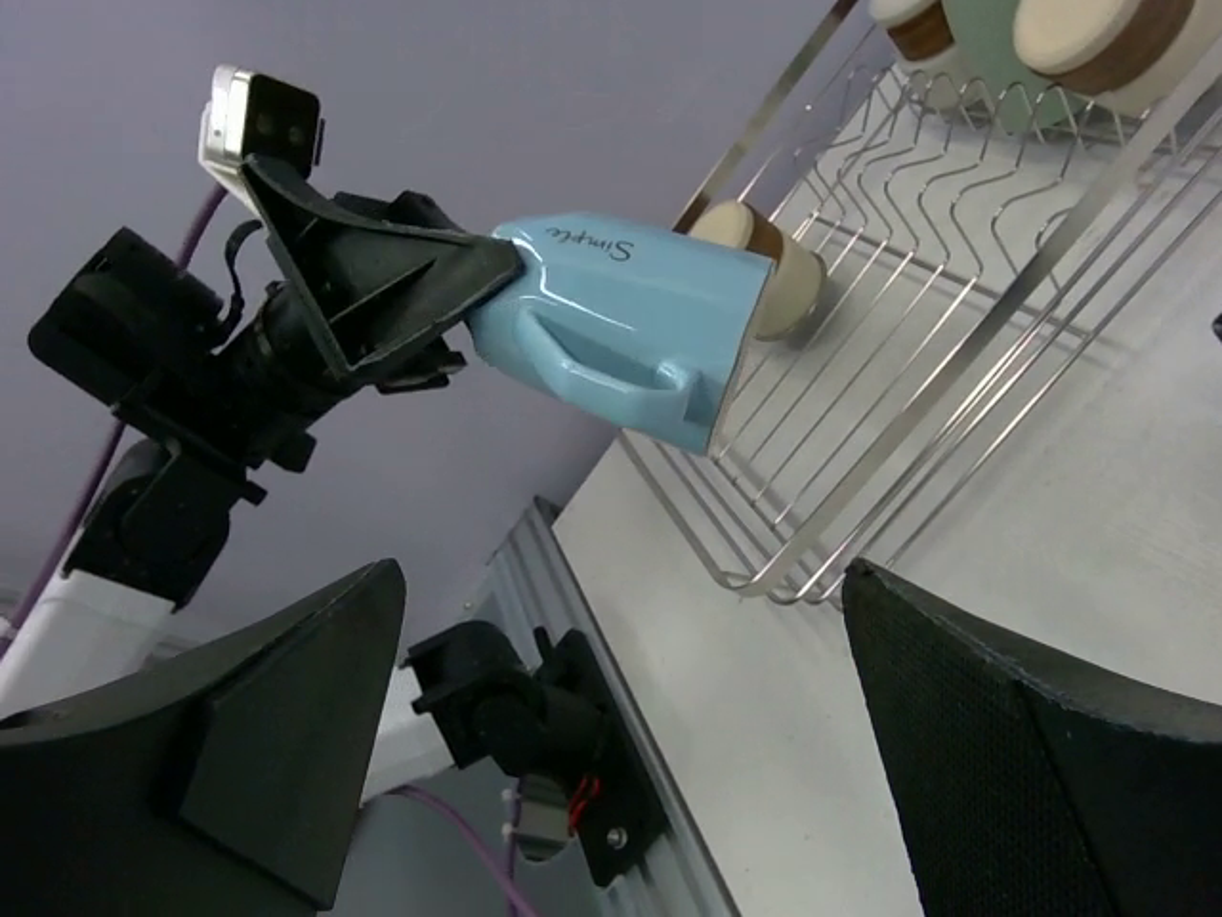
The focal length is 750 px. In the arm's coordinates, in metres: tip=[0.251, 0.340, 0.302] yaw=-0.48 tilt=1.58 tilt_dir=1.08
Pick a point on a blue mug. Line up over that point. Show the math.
Blue mug: pixel (611, 316)
Spot straight below the gripper: (1159, 831)
Offset right in the image ~ -0.034 m
Offset up in the image ~ 0.132 m
Image right, in the arm's axes = (cos(yaw), sin(yaw)) = (cos(-0.48), sin(-0.48)) = (0.887, -0.462)
Image up, in the arm's axes = (-sin(yaw), cos(yaw)) = (0.462, 0.887)
Move = offset right * image right + offset up * image up = -0.034 * (0.887, -0.462) + 0.132 * (0.462, 0.887) = (0.031, 0.133) m
Target = tip + move = (0.251, 0.340) + (0.031, 0.133) = (0.282, 0.473) m
Distance to move = sqrt(0.031**2 + 0.133**2) = 0.137 m
Lined up already (within 0.02 m)? 0.137 >= 0.02, so no
